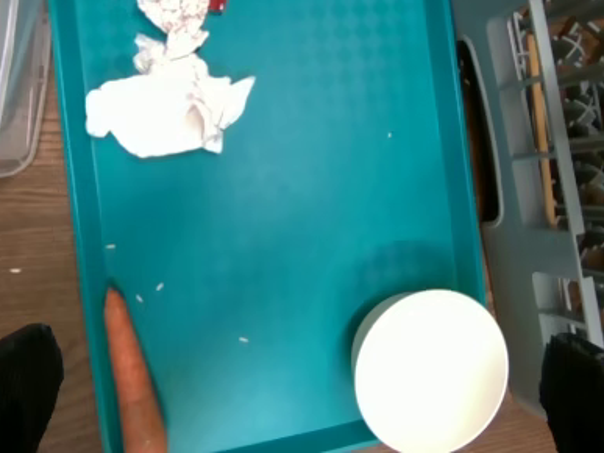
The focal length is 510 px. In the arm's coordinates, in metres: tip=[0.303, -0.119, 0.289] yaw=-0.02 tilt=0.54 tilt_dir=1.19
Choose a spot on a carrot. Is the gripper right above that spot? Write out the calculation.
Carrot: pixel (136, 377)
Where the gripper would land: (219, 234)
Error right in the picture ~ -0.056 m
Error up in the picture ~ -0.097 m
Picture right, in the arm's axes = (cos(yaw), sin(yaw)) = (cos(-0.02), sin(-0.02)) = (1.000, -0.020)
Picture up, in the arm's axes = (-sin(yaw), cos(yaw)) = (0.020, 1.000)
Move = error right * picture right + error up * picture up = -0.056 * (1.000, -0.020) + (-0.097) * (0.020, 1.000) = (-0.058, -0.096) m
Target = tip + move = (0.303, -0.119) + (-0.058, -0.096) = (0.245, -0.215) m
Distance to move = sqrt((-0.058)**2 + (-0.096)**2) = 0.112 m
Lined up (within 0.02 m)? 0.112 >= 0.02, so no
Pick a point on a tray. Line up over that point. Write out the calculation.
Tray: pixel (255, 241)
Where the gripper would land: (219, 234)
Error right in the picture ~ 0.026 m
Error up in the picture ~ -0.005 m
Picture right, in the arm's axes = (cos(yaw), sin(yaw)) = (cos(-0.02), sin(-0.02)) = (1.000, -0.020)
Picture up, in the arm's axes = (-sin(yaw), cos(yaw)) = (0.020, 1.000)
Move = error right * picture right + error up * picture up = 0.026 * (1.000, -0.020) + (-0.005) * (0.020, 1.000) = (0.026, -0.006) m
Target = tip + move = (0.303, -0.119) + (0.026, -0.006) = (0.329, -0.125) m
Distance to move = sqrt(0.026**2 + (-0.006)**2) = 0.027 m
Lined up already (within 0.02 m)? 0.027 >= 0.02, so no
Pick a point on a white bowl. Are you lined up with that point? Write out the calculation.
White bowl: pixel (431, 358)
Where the gripper would land: (219, 234)
Error right in the picture ~ 0.149 m
Error up in the picture ~ -0.086 m
Picture right, in the arm's axes = (cos(yaw), sin(yaw)) = (cos(-0.02), sin(-0.02)) = (1.000, -0.020)
Picture up, in the arm's axes = (-sin(yaw), cos(yaw)) = (0.020, 1.000)
Move = error right * picture right + error up * picture up = 0.149 * (1.000, -0.020) + (-0.086) * (0.020, 1.000) = (0.147, -0.089) m
Target = tip + move = (0.303, -0.119) + (0.147, -0.089) = (0.450, -0.208) m
Distance to move = sqrt(0.147**2 + (-0.089)**2) = 0.172 m
Lined up (within 0.02 m)? 0.172 >= 0.02, so no
